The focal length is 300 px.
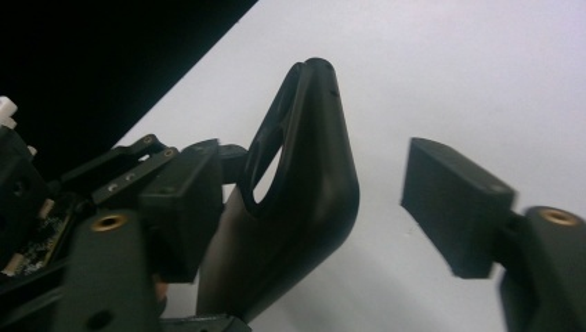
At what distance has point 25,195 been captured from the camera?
136 millimetres

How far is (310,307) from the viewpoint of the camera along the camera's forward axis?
21.8cm

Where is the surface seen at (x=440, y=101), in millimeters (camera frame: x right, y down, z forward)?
(127, -55, 257)

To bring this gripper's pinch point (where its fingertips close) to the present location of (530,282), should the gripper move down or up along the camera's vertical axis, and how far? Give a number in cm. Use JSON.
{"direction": "down", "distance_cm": 1.7}

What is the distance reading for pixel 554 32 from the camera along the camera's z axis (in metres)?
0.243

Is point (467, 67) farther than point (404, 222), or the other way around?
point (467, 67)

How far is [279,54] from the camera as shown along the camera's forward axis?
387 millimetres

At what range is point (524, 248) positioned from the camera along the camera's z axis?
0.063 metres

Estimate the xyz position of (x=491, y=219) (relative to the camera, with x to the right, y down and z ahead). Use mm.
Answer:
(48, 13, 72)

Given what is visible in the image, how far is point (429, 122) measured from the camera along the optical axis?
251mm

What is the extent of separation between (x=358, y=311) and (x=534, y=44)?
0.835 ft

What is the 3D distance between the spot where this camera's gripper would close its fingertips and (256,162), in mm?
44

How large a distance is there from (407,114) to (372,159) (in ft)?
0.173

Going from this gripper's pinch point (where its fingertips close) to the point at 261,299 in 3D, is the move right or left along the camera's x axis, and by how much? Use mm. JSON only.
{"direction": "left", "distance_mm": 20}

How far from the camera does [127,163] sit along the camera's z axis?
0.559 feet

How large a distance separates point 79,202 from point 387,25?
32.8 centimetres

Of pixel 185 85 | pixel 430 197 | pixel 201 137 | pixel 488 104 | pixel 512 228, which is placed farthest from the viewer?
pixel 185 85

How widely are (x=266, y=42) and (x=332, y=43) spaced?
0.107 m

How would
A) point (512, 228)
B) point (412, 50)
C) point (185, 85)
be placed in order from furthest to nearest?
1. point (185, 85)
2. point (412, 50)
3. point (512, 228)

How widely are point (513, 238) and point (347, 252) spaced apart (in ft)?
0.546

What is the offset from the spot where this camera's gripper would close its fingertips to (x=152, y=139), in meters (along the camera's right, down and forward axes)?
(-0.092, -0.022, 0.066)

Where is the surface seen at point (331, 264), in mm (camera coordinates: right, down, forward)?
(29, 75, 228)

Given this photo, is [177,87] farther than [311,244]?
Yes

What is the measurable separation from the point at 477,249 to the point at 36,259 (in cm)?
16.9

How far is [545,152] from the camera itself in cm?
20.3

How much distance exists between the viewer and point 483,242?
0.243 ft

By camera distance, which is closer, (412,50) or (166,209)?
(166,209)
